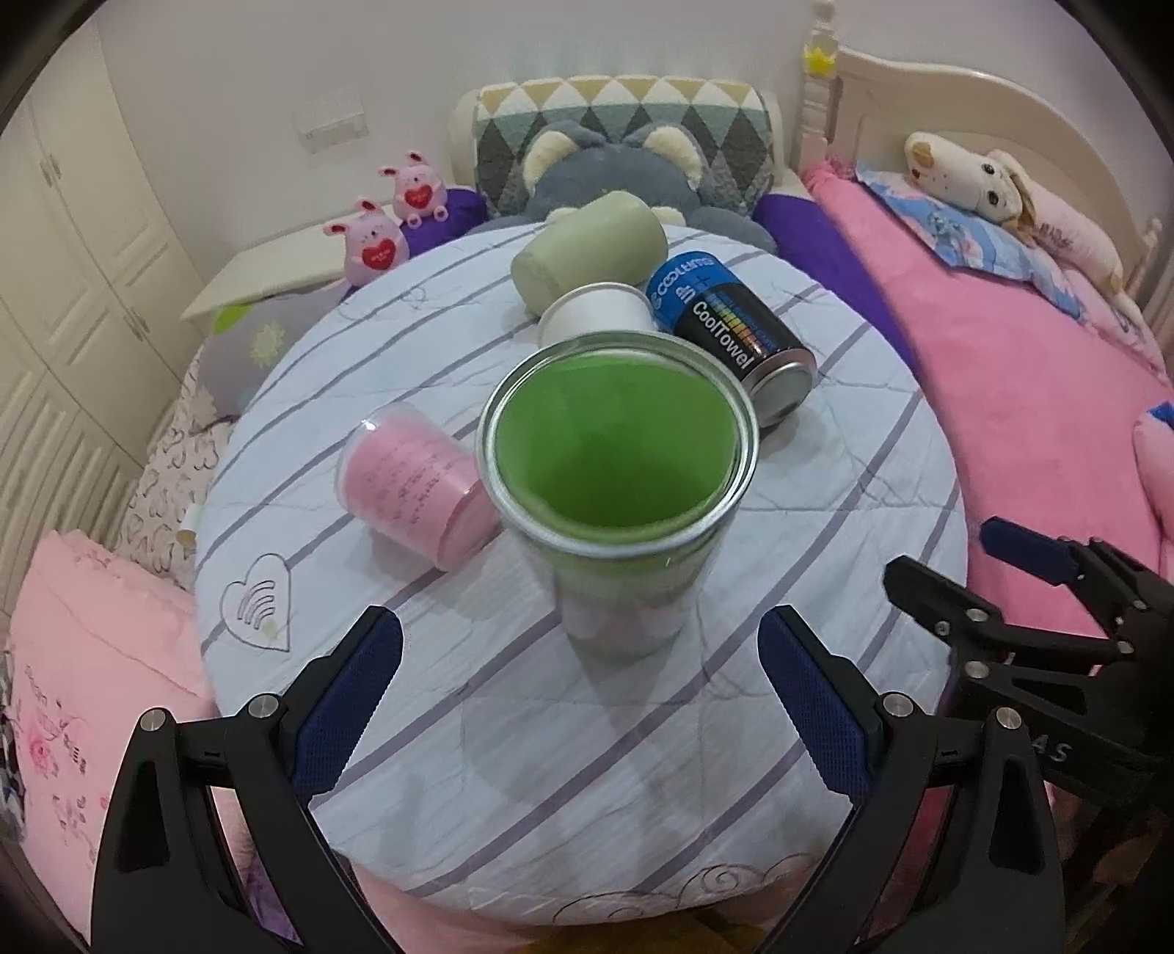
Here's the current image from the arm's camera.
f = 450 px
Would the lens need a shorter focus distance for the green cup at <617, 448> than for the white paper cup at <605, 306>? yes
If the pink cup at <405, 478> had been mistakenly moved to exactly where the green cup at <617, 448> is, which way would it need to go back in the image, right or left? left
Where should a robot be, left or right of the pink cup at <405, 478>, to pull it away from the side edge of the picture it's nearest? right
With a gradient filter shading the lower part of the frame, which of the white paper cup at <605, 306> or the pink cup at <405, 478> receives heavier shading? the pink cup
Sorting the pink cup at <405, 478> and the white paper cup at <605, 306> by pixel row counted from the top, largest first, which ends up first in the list: the pink cup at <405, 478> or the white paper cup at <605, 306>? the pink cup
